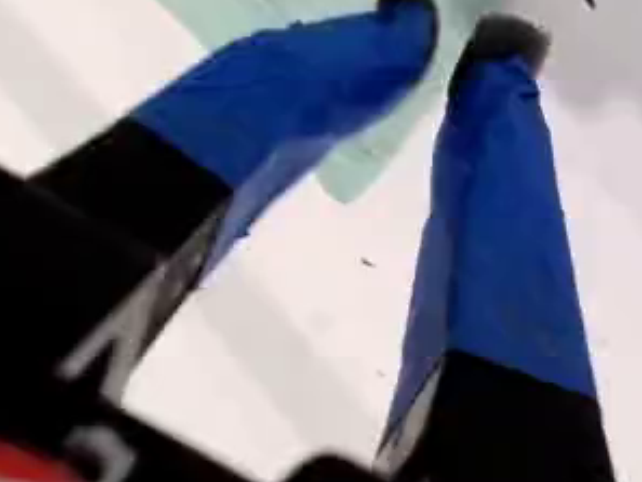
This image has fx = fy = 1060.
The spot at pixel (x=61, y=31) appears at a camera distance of 0.382 m.
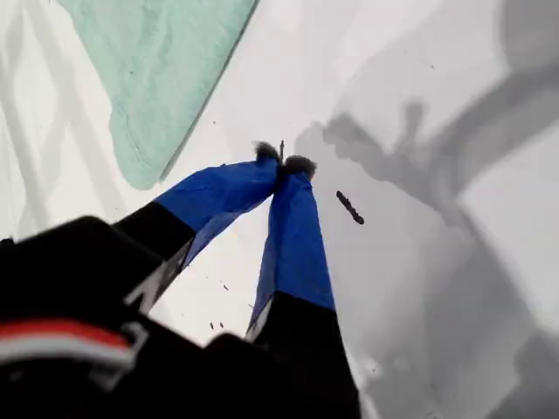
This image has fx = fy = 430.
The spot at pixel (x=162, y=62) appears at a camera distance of 0.291 m.
